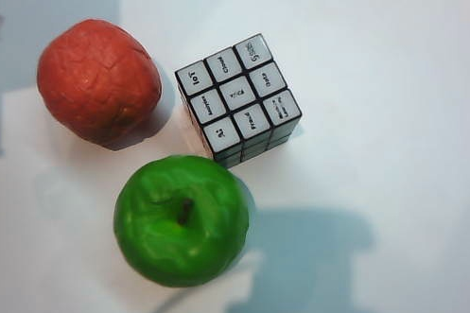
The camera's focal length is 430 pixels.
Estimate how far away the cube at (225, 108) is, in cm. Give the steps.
Actual size: about 5.8 cm
Edges: (194, 125), (283, 80)
Size in the image = sqrt((283 - 194)^2 + (125 - 80)^2) = 100 px
Depth = focal length * actual size / size in the image = 430 * 5.8 / 100 = 24.9 cm
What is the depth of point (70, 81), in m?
0.242
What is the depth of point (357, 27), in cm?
31.5
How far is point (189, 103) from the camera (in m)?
0.252
